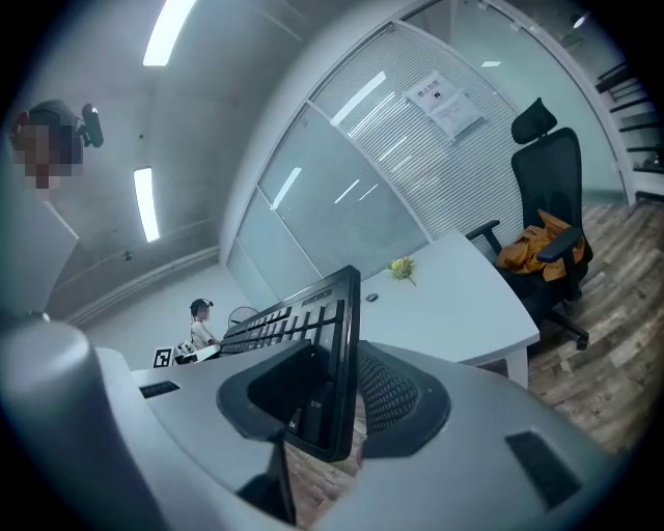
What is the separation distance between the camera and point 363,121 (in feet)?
3.026

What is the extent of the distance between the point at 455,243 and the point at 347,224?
0.846 meters

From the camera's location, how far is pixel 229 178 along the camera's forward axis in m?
1.825

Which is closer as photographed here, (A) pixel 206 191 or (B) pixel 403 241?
(B) pixel 403 241

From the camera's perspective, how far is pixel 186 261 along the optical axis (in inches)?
99.13

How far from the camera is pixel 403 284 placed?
81.6 centimetres

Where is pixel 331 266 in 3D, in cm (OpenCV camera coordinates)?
(-1.1, 1.8, 159.2)

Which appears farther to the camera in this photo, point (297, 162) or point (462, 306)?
point (297, 162)

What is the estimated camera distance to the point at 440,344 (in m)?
0.346

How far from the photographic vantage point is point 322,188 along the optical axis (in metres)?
1.297

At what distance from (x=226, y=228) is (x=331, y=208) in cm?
202.6

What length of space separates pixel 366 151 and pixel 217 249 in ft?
10.576

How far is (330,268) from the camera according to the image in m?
1.610

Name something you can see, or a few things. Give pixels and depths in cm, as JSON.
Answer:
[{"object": "keyboard", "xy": [330, 342], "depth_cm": 10.5}]

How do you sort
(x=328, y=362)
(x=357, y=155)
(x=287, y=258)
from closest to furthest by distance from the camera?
(x=328, y=362)
(x=357, y=155)
(x=287, y=258)

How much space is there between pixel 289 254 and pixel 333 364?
1.782 m

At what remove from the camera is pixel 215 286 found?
273.3 cm

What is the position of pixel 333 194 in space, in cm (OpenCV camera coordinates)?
(0.9, -59.8, 127.5)
